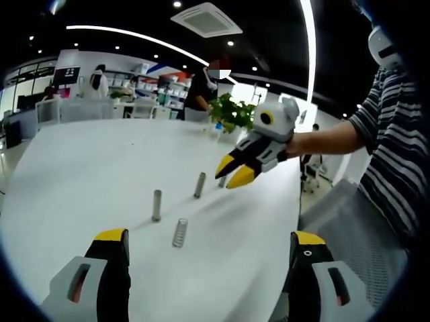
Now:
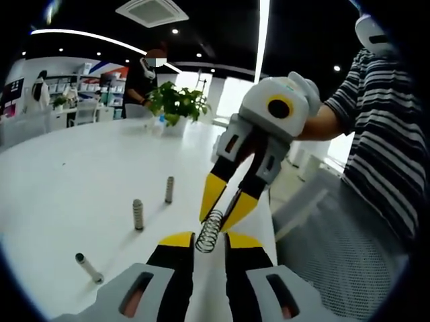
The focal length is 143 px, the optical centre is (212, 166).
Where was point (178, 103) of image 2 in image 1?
[235, 114]
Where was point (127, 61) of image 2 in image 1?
[184, 67]
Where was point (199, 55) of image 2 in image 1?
[254, 68]
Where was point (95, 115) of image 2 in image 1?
[152, 112]
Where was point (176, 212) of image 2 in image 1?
[226, 193]
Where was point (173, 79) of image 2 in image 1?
[230, 90]
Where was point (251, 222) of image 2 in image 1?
[282, 214]
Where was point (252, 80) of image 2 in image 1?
[305, 98]
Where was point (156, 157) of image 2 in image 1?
[214, 155]
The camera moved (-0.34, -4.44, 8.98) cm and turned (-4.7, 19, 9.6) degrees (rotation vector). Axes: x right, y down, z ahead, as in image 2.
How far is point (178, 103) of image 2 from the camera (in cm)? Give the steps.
Match in image 1: (235, 114)
Lens distortion: too large to triangulate
Depth ≈ 74.4 cm
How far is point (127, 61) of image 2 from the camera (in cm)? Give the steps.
Match in image 1: (184, 67)
Lens distortion: too large to triangulate
Depth ≈ 325.5 cm
